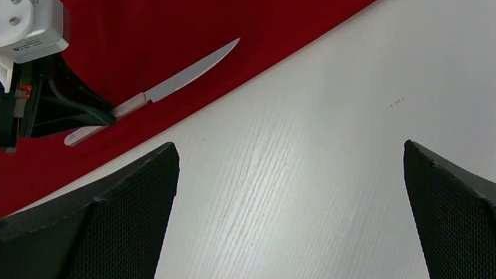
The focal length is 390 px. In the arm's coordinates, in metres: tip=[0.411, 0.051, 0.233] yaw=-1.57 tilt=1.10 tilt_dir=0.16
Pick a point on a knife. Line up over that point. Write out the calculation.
Knife: pixel (179, 80)
Where the gripper would land: (362, 166)
Offset right in the image ≈ -0.193 m
Offset up in the image ≈ 0.094 m
Image right, in the arm's axes = (cos(yaw), sin(yaw)) = (cos(-1.57), sin(-1.57)) = (0.001, -1.000)
Image up, in the arm's axes = (-sin(yaw), cos(yaw)) = (1.000, 0.001)
Move = offset right × image right + offset up × image up = -0.193 × (0.001, -1.000) + 0.094 × (1.000, 0.001) = (0.094, 0.193) m
Target = tip + move = (0.411, 0.051) + (0.094, 0.193) = (0.505, 0.244) m
Distance to move = √(0.094² + 0.193²) = 0.215 m
Lined up already (within 0.02 m)? 0.215 ≥ 0.02, so no
